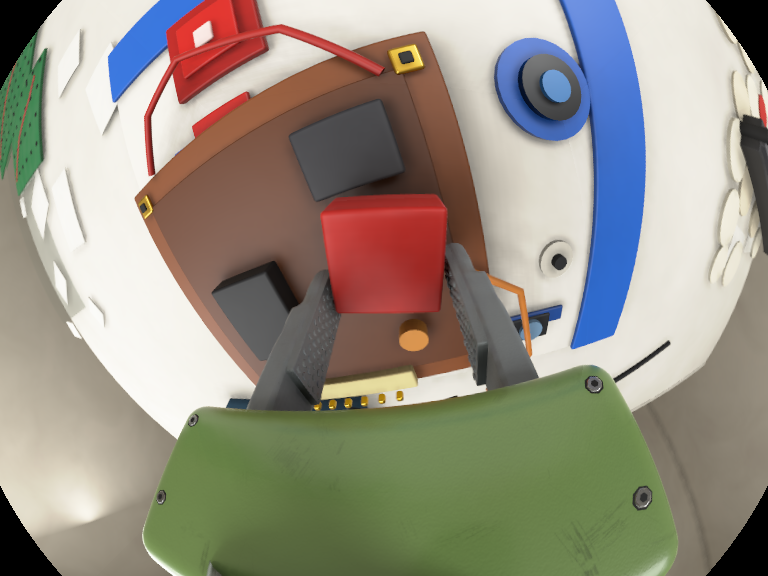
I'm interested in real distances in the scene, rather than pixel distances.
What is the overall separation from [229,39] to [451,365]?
279 mm

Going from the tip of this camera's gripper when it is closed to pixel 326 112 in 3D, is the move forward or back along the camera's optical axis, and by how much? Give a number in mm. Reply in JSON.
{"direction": "back", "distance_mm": 34}

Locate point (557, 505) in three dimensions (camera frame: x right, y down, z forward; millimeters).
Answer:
(25, 31, 22)

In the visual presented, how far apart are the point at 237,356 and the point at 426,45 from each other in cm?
27.9

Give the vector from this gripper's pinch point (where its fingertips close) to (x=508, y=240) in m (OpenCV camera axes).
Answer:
(0.087, -0.023, 0.027)

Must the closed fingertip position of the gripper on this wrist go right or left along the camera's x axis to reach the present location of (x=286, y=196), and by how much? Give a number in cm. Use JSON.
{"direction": "left", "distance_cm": 6.0}

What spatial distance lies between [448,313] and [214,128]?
0.644 feet

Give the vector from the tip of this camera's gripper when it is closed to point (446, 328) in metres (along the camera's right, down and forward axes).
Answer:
(0.041, 0.041, 0.036)

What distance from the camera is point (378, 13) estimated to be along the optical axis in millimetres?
95

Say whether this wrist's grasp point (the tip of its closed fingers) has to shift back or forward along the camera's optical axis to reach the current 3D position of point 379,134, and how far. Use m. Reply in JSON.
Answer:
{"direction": "back", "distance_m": 0.037}

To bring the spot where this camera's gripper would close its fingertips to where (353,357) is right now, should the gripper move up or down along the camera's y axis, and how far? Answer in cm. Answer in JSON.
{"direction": "down", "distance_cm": 6.7}

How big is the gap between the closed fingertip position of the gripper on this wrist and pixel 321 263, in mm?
45

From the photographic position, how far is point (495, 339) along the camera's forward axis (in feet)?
0.224

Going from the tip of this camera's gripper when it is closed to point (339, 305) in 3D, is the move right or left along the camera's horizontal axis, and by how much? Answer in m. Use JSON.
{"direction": "left", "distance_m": 0.024}

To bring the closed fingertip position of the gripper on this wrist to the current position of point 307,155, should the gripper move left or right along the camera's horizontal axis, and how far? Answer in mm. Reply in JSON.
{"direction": "left", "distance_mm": 42}

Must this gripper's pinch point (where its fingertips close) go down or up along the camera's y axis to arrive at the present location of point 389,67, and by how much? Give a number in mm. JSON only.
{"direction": "up", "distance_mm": 100}

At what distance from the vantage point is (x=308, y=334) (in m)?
0.096

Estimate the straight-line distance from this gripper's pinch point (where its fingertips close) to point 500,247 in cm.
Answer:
8.9

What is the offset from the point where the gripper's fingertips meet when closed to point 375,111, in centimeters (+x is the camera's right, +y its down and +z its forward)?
(-0.8, -7.1, -4.3)

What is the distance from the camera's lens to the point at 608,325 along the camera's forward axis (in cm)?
20.5
